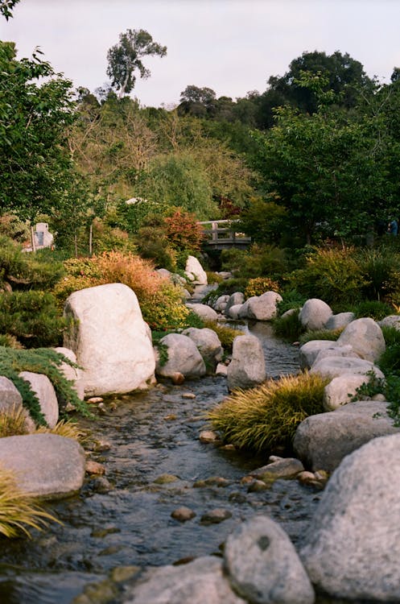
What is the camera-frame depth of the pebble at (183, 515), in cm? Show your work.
Opposite edges: (171, 518), (193, 510)
Physical size across the line of sight ≈ 19.8 cm
Size in the image = √((193 − 171)² + (518 − 510)²) = 23 px
Focal length ≈ 620 px
Depth = focal length × physical size / size in the image = 620 × 19.8 / 23 = 533.7 cm
